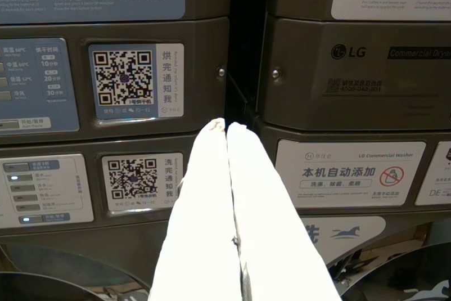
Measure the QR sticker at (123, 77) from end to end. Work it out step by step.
Physical size ≈ 6.3 cm
Endpoints: (95, 79), (153, 76)
Size in pixels = √((153 − 95)² + (79 − 76)²) = 58 px
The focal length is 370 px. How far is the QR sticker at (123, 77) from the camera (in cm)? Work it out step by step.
Distance from the camera = focal length × physical size / size in pixels = 370 × 6.3 / 58 = 40.2 cm
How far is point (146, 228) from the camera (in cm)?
51.9
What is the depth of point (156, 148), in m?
0.456
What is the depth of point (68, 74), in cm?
38.9
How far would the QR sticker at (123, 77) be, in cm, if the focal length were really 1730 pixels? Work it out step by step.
Distance from the camera = focal length × physical size / size in pixels = 1730 × 6.3 / 58 = 187.9 cm
